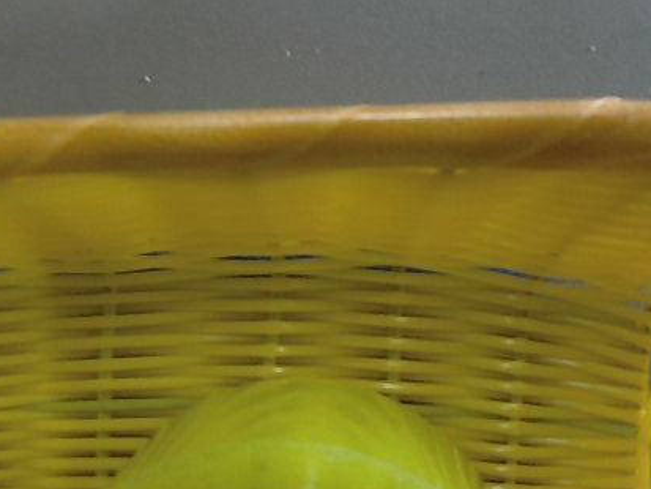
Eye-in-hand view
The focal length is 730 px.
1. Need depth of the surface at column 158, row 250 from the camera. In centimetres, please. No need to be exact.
18 cm
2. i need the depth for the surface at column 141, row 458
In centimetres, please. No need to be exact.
16 cm
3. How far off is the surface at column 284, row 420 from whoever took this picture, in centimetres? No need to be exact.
15 cm
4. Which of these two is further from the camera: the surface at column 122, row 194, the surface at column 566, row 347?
the surface at column 566, row 347
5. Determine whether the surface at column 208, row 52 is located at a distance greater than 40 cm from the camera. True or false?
false
